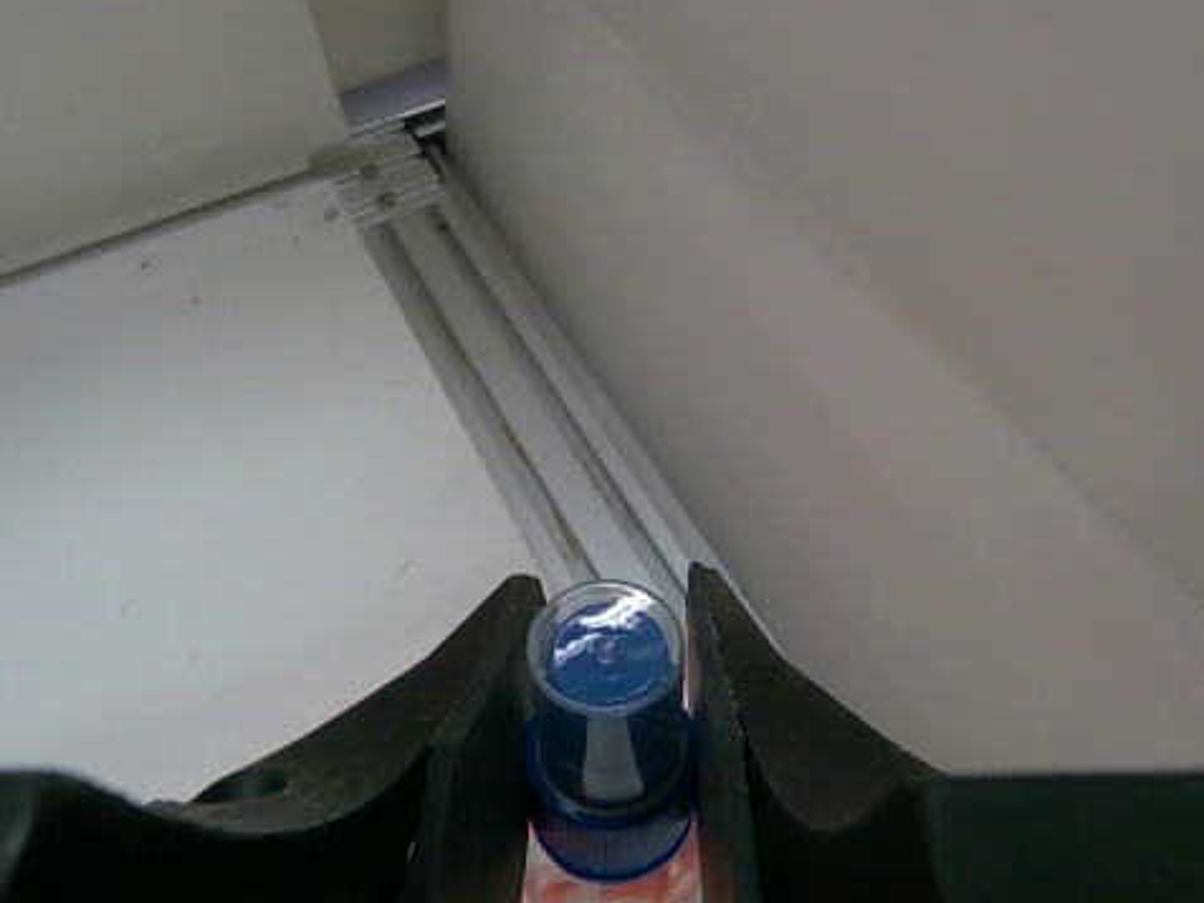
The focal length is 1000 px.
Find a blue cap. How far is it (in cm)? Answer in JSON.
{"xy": [610, 734], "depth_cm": 10.8}
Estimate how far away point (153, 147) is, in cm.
54.5
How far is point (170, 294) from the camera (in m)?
0.53
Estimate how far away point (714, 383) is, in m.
0.43
